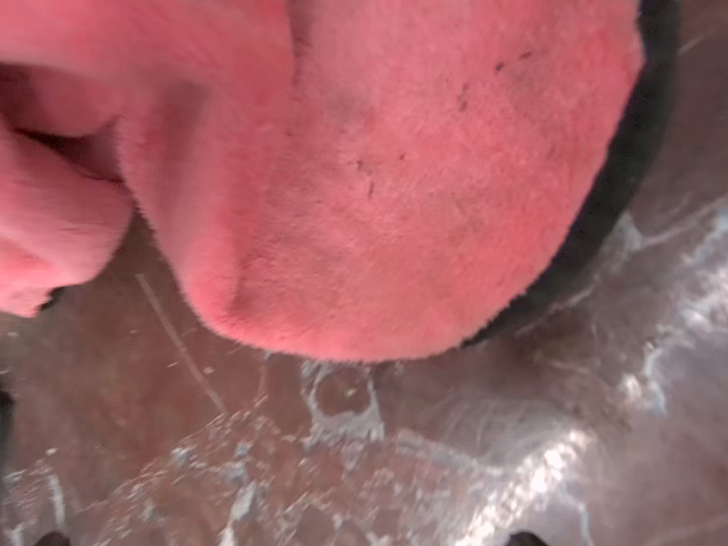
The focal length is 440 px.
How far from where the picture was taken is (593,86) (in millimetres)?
109

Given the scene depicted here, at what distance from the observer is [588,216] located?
0.383 ft

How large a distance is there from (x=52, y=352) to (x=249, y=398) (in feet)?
0.345

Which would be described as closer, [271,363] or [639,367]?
[639,367]

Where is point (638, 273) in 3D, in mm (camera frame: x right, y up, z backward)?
(62, -1, -117)

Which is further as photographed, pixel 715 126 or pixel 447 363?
pixel 447 363

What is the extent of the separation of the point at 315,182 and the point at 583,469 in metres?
0.103

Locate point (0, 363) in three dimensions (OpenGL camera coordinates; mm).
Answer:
(-184, -42, -194)

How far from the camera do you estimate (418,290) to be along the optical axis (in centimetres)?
12.1

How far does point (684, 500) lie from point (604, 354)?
41mm

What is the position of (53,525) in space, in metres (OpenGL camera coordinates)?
(-0.172, -0.131, -0.212)

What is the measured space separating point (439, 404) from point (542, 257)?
0.050 metres

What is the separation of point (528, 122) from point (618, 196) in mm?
26

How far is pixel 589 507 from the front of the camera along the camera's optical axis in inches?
5.21

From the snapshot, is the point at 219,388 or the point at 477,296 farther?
the point at 219,388

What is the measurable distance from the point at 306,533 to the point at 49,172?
144 millimetres

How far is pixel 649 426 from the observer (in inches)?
4.88

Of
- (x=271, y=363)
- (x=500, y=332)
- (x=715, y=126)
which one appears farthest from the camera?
(x=271, y=363)

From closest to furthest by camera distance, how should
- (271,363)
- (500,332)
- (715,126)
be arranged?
(715,126)
(500,332)
(271,363)

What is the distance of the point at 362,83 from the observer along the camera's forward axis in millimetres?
119

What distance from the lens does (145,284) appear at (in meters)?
0.158

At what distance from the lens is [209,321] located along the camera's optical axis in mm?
120

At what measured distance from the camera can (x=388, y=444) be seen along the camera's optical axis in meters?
0.145
